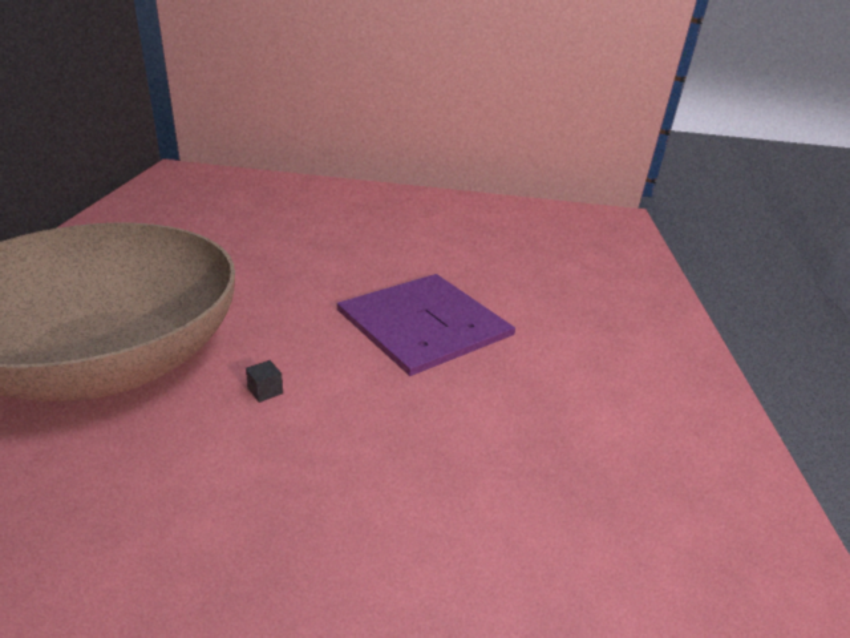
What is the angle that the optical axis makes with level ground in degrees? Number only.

32

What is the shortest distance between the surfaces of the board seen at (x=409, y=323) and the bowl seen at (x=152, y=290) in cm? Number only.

11.8

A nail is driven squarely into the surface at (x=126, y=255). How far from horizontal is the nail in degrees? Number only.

31

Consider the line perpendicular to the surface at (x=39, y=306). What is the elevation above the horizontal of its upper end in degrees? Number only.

50

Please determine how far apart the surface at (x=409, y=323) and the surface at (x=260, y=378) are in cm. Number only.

17.6

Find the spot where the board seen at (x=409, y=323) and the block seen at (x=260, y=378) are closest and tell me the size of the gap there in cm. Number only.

11.1

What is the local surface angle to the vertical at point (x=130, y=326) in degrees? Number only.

90

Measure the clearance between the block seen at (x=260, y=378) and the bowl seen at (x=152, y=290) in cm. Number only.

4.1

